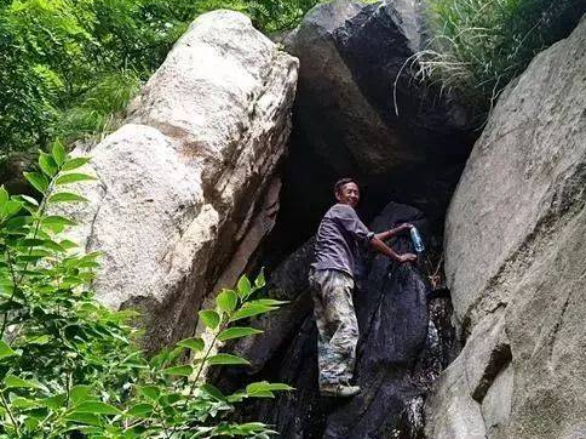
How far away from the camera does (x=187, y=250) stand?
4.94 m

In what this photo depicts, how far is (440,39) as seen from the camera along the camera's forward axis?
6.47m

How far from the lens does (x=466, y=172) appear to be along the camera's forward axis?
5939mm

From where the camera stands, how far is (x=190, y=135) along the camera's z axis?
210 inches

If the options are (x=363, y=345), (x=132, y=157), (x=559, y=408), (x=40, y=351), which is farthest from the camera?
(x=363, y=345)

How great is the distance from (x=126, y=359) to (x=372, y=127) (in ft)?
18.7

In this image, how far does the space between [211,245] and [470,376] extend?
8.86 ft

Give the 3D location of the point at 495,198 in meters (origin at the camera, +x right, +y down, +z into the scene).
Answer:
(1.74, -0.18, 4.82)

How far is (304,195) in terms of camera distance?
27.8 ft

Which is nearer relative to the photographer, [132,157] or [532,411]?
[532,411]

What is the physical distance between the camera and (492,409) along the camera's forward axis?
350cm

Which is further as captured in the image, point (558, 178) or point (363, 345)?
point (363, 345)

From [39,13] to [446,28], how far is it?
427cm

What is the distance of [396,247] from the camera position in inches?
272

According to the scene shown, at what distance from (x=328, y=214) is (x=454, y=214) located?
1.37 m

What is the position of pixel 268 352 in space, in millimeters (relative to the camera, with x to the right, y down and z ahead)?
(-299, 1597, 6736)

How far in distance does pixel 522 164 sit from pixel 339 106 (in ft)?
10.8

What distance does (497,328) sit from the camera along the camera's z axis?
3836 mm

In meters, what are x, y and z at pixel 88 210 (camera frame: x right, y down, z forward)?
(-1.61, -0.07, 4.40)

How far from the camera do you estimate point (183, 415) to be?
1715 mm

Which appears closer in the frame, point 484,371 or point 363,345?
point 484,371

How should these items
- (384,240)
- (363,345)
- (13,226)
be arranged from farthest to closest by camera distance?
1. (384,240)
2. (363,345)
3. (13,226)

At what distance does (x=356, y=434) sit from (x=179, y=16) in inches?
246
